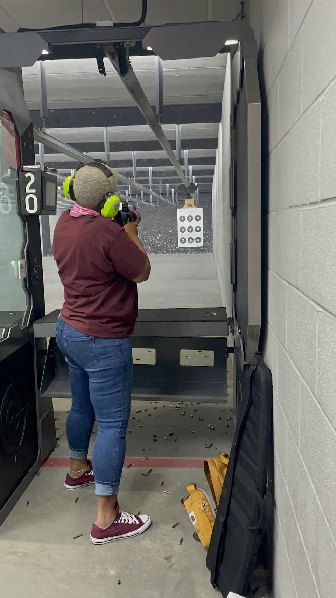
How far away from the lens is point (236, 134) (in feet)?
6.43

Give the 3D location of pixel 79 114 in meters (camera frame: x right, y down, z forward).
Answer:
(-0.86, -1.81, 4.43)

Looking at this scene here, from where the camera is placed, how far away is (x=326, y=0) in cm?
72

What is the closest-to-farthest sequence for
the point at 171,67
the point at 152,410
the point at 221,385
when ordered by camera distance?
the point at 221,385 < the point at 152,410 < the point at 171,67

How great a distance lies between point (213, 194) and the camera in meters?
11.8

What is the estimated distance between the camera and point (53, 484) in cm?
215

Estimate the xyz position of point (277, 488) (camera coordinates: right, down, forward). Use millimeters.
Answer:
(318, 549, 1310)

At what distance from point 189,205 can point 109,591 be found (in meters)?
12.0

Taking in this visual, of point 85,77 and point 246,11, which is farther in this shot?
point 85,77

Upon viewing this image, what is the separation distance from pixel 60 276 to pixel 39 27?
1924 mm

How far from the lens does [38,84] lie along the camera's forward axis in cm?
372

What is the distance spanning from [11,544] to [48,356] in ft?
3.03

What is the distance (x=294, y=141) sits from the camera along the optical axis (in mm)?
994

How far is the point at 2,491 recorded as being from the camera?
1874 mm

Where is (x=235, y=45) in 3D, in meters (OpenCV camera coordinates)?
(0.25, -0.94, 1.67)

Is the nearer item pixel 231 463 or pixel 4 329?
pixel 231 463

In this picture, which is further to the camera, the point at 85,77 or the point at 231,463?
the point at 85,77

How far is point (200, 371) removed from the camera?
2.38 meters

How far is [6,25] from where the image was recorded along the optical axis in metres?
2.74

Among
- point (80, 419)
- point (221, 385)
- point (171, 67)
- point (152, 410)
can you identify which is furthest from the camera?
point (171, 67)

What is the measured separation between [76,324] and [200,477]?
103cm

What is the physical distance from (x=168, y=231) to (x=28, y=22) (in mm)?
13697

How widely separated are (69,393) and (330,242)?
1.81 metres
